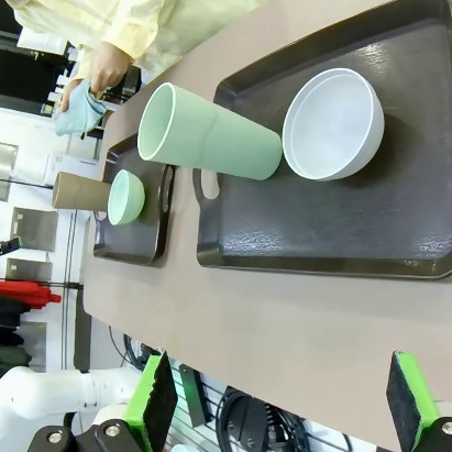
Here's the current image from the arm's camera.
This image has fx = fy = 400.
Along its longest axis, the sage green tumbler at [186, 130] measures 17.3 cm.
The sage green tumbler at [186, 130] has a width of 7.1 cm.
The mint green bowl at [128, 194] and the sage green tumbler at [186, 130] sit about 38.7 cm from each other.
